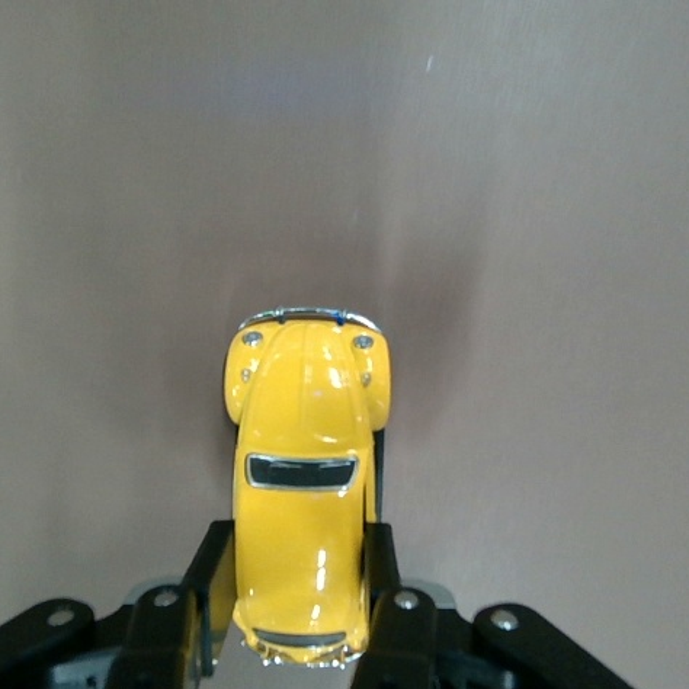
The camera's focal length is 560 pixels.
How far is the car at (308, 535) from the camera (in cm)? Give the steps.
Real span ≈ 9.8 cm
Endpoints: (308, 310), (308, 665)
Apparent span = 665 − 310 = 355 px
Depth = focal length × real span ÷ apparent span = 560 × 9.8 ÷ 355 = 15.5 cm
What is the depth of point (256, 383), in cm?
14.9
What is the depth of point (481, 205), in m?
0.16
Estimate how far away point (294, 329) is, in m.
0.15
